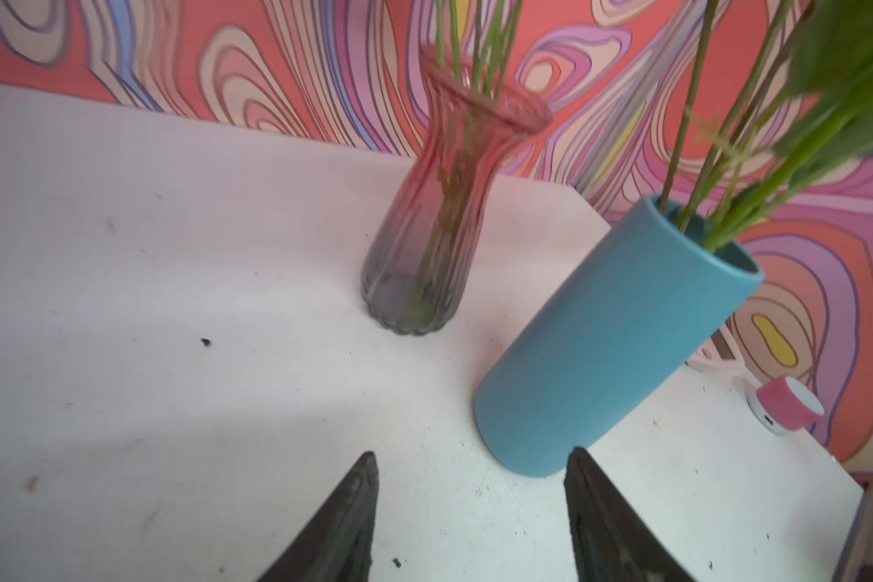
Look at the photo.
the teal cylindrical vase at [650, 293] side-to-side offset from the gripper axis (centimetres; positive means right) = 9.4
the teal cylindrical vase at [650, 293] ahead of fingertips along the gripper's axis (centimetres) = 8.7
